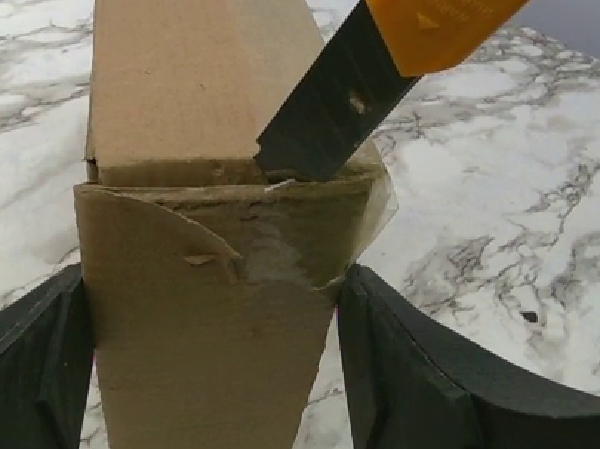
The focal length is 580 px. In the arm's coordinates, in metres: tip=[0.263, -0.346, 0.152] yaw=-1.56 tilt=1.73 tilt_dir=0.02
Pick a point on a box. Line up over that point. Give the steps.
Box: pixel (214, 265)
Going straight down, the gripper lands at: (217, 280)
Error right in the image ~ -0.001 m
Error up in the image ~ -0.011 m, after correcting for the viewing angle (in raw pixels, the point is above the landing spot)
Image right, in the arm's axes = (cos(yaw), sin(yaw)) = (cos(-1.56), sin(-1.56)) = (0.011, -1.000)
Image up, in the arm's axes = (-sin(yaw), cos(yaw)) = (1.000, 0.011)
Move = error right * image right + error up * image up = -0.001 * (0.011, -1.000) + (-0.011) * (1.000, 0.011) = (-0.011, 0.001) m
New position = tip + move = (0.263, -0.346) + (-0.011, 0.001) = (0.252, -0.345) m
Length of the move = sqrt((-0.011)**2 + 0.001**2) = 0.011 m
Lined up already (within 0.02 m)? 0.011 < 0.02, so yes
